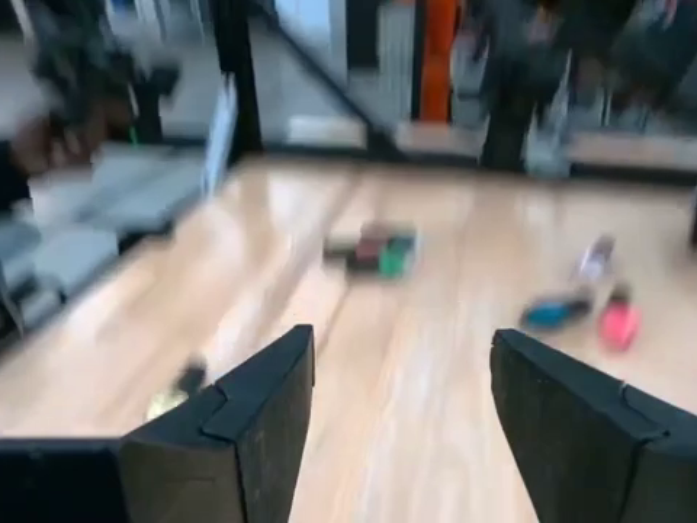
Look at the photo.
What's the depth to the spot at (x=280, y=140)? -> Around 70.1 cm.
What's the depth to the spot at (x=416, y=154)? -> Around 63.6 cm.
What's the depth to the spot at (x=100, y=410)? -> Around 30.8 cm.
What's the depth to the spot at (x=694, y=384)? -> Around 30.9 cm.
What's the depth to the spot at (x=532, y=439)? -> Around 8.4 cm.
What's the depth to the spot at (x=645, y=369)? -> Around 32.2 cm.
